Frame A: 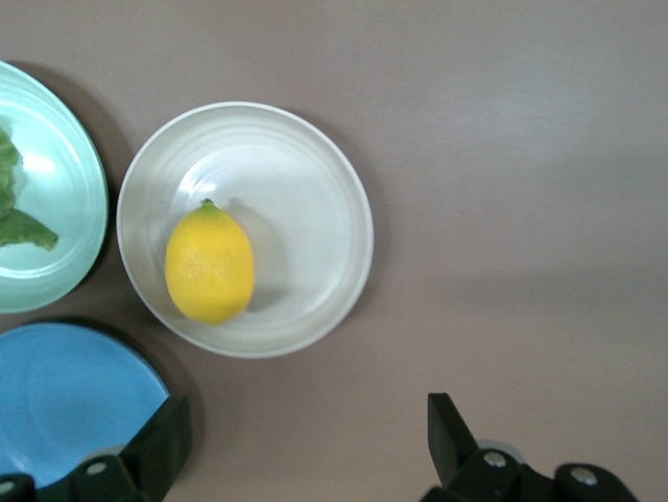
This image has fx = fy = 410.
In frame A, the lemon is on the left.
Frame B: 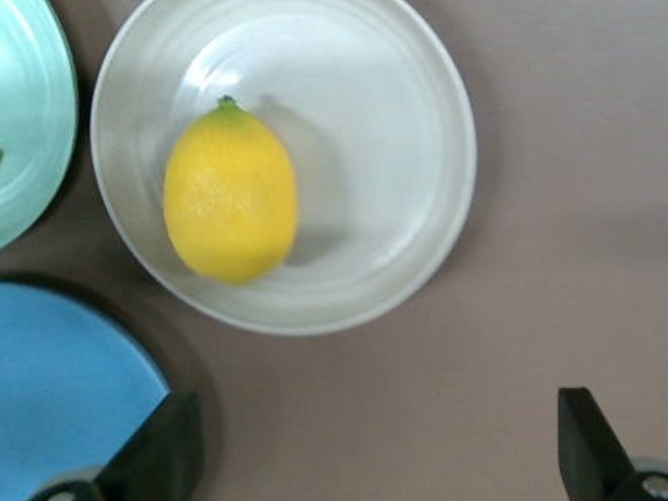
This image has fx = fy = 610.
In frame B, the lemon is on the left.
